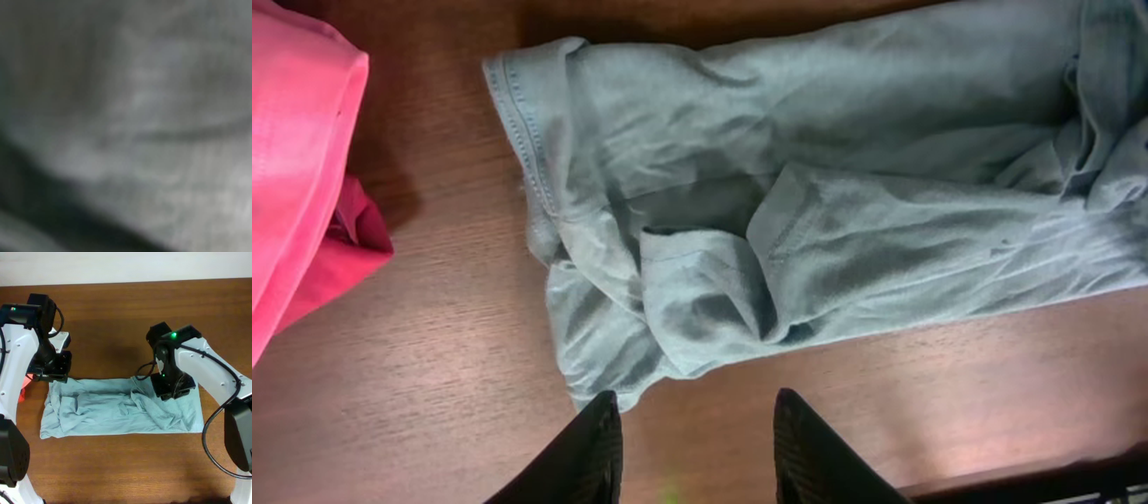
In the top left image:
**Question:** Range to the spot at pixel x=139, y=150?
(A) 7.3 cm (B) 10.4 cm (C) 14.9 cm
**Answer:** C

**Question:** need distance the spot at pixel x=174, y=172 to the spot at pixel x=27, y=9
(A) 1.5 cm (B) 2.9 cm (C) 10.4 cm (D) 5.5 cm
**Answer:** D

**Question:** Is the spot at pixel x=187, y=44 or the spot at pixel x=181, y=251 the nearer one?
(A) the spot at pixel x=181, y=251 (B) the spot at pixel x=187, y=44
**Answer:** B

